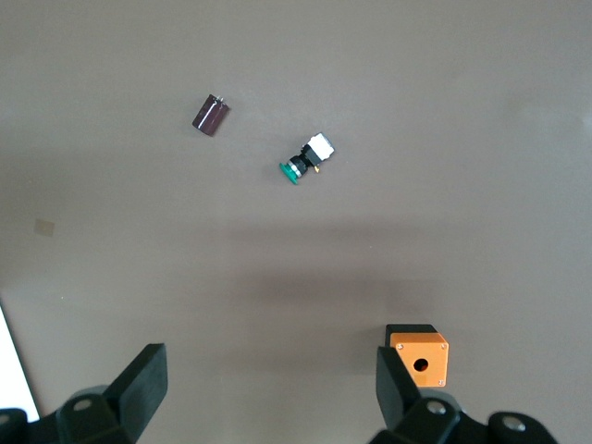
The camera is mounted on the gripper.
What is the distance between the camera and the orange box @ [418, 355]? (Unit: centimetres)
approximately 52.1 centimetres
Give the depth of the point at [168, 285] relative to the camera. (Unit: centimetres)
approximately 56.8 centimetres
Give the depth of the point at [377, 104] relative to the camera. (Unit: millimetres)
approximately 523 millimetres
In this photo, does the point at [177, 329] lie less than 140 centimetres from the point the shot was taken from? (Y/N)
Y
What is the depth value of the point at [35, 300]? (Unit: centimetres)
approximately 57.3 centimetres
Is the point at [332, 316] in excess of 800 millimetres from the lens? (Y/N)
N
